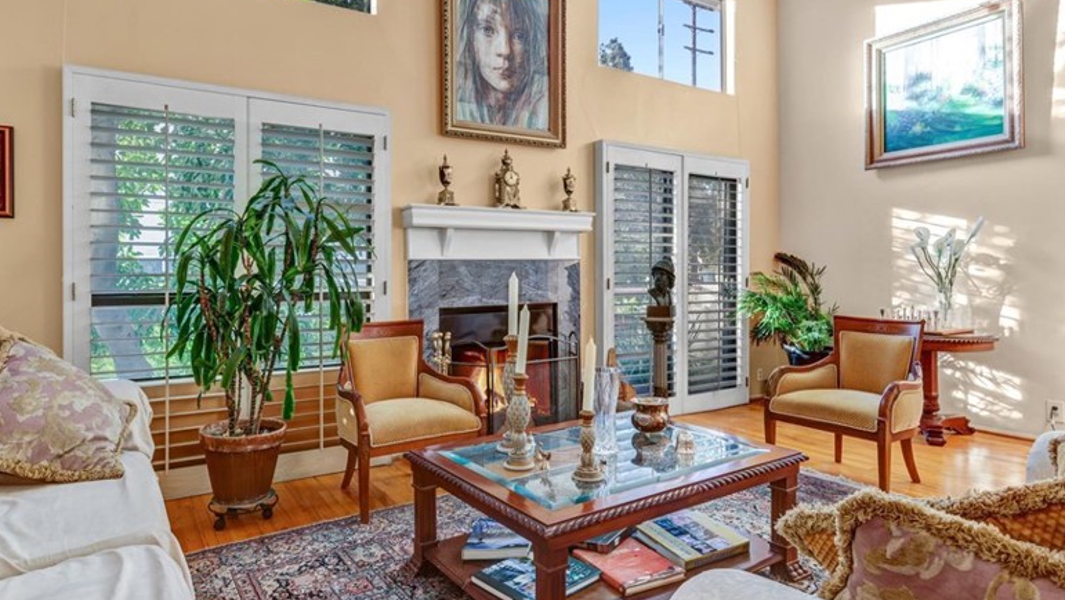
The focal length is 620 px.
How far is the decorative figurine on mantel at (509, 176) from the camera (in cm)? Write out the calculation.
Edge pixels: (506, 150), (508, 208)
Real size ≈ 38.7 cm
Size in pixels = √((508 - 506)² + (208 - 150)²) = 58 px
Depth = focal length · real size / size in pixels = 620 · 38.7 / 58 = 413.7 cm
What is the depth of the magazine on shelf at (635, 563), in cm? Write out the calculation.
Edge pixels: (573, 552), (684, 577)
Real size ≈ 36.4 cm
Size in pixels = √((684 - 573)² + (577 - 552)²) = 114 px
Depth = focal length · real size / size in pixels = 620 · 36.4 / 114 = 198.0 cm
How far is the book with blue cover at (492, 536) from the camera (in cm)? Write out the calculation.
Edge pixels: (463, 546), (530, 546)
Real size ≈ 23.4 cm
Size in pixels = 530 - 463 = 67 px
Depth = focal length · real size / size in pixels = 620 · 23.4 / 67 = 216.5 cm
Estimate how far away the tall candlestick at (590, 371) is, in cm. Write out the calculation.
Edge pixels: (591, 337), (587, 414)
Real size ≈ 24.4 cm
Size in pixels = √((591 - 587)² + (414 - 337)²) = 77 px
Depth = focal length · real size / size in pixels = 620 · 24.4 / 77 = 196.5 cm
